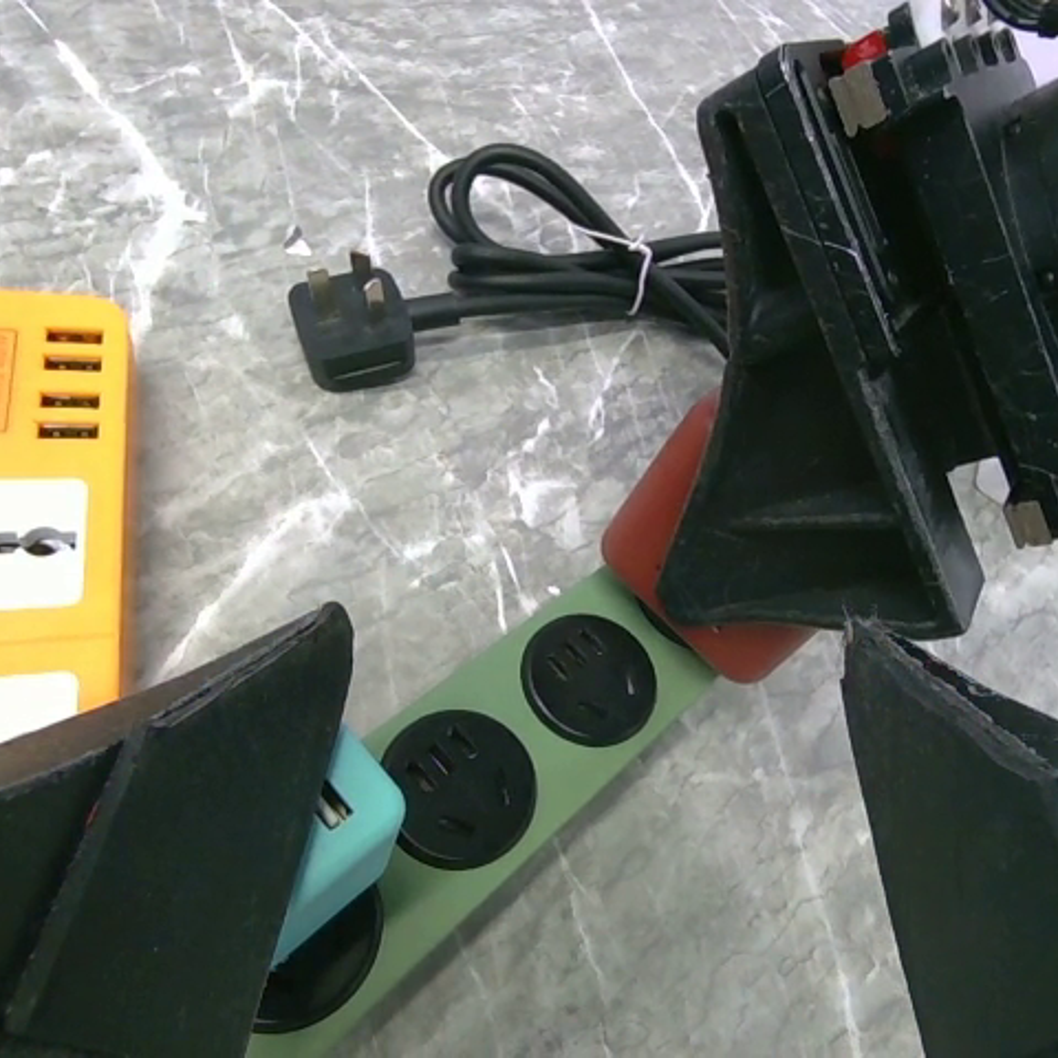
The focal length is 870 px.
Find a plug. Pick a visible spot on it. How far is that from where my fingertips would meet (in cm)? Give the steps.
Where the fingertips would meet: pixel (593, 637), depth ≈ 14.9 cm
Plug: pixel (353, 325), depth ≈ 27.3 cm
Ahead = object depth − fingertip depth = 27.3 − 14.9 = 12.4 cm
Right of the fingertips ≈ -8.1 cm
Down from the fingertips ≈ -8.4 cm
Distance = √(ahead² + right² + down²) = √(12.4² + (-8.1)² + (-8.4)²) = 17.0 cm
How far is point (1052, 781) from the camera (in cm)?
7.9
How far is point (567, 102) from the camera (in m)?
0.427
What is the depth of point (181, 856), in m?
0.096
